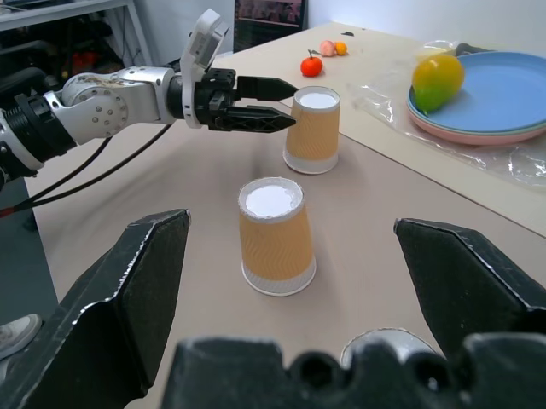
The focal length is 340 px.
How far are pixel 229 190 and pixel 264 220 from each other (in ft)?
0.559

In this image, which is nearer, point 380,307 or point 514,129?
point 380,307

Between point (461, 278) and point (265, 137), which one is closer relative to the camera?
point (461, 278)

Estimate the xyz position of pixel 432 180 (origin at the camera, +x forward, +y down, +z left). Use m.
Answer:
(0.397, -0.027, -0.195)

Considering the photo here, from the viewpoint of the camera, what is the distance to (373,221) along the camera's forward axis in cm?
35.5

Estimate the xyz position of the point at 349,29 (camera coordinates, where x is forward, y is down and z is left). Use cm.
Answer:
(85.4, -44.4, -20.6)

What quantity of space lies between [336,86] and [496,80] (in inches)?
9.58

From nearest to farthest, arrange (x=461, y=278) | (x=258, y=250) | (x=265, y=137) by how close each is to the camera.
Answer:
(x=461, y=278) → (x=258, y=250) → (x=265, y=137)

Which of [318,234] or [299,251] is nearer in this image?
[299,251]

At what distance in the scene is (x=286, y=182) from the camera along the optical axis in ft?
0.923

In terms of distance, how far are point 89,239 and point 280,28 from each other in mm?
894

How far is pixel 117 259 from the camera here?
66 millimetres

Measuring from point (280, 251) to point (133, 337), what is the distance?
206 mm

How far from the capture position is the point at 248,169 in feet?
1.460

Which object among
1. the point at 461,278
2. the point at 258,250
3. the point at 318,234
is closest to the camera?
the point at 461,278

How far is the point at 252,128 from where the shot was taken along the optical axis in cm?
36.3

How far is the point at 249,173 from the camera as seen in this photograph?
0.438 metres

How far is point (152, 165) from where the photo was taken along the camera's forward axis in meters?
0.467

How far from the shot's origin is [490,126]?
16.68 inches

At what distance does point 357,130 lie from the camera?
1.621ft

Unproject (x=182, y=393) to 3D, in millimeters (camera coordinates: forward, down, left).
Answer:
(44, 25, 11)

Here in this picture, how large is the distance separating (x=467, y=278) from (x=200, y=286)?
0.269 m

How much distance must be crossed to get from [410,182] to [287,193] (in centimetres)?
19.7
